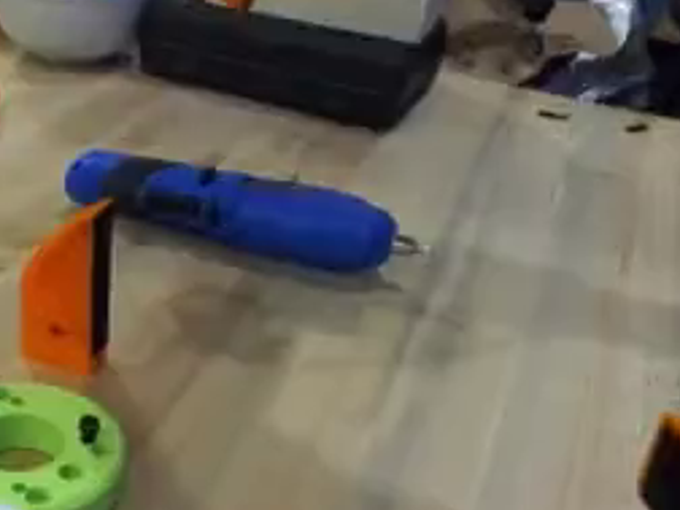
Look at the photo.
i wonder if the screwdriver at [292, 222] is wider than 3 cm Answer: yep
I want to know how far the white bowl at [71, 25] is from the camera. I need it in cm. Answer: 81.3 cm.
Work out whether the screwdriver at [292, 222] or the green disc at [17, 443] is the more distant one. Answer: The screwdriver is more distant.
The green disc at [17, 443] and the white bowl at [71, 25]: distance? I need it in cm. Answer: Best guess: 50.6 cm.
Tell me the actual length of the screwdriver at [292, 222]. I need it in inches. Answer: 9.0 in, roughly.
